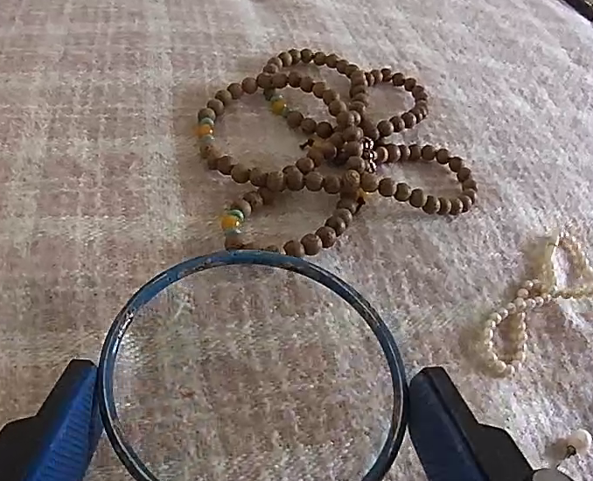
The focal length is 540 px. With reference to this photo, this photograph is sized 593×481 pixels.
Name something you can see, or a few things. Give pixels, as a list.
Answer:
- wooden necklace [333,149]

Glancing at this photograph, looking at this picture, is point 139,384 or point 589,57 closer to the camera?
point 139,384

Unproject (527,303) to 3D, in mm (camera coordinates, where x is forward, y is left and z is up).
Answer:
(186, -86, -23)

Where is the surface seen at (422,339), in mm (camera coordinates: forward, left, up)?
(167, -40, -31)

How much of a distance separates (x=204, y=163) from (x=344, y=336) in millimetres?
79

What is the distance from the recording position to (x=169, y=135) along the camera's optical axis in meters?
0.194

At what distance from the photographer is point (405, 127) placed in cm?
22.1

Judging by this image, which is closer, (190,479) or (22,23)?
(190,479)

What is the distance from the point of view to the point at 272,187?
0.183m

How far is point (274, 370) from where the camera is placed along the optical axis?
0.486 ft

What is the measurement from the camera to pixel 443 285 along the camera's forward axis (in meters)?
0.181

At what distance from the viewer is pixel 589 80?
0.328m

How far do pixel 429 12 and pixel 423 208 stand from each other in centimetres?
19.1

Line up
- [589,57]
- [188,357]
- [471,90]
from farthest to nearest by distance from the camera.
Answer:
[589,57]
[471,90]
[188,357]

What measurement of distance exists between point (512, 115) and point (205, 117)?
0.533 ft

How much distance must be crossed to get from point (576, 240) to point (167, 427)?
0.185 m

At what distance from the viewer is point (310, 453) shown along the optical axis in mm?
136

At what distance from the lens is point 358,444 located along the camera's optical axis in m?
0.140
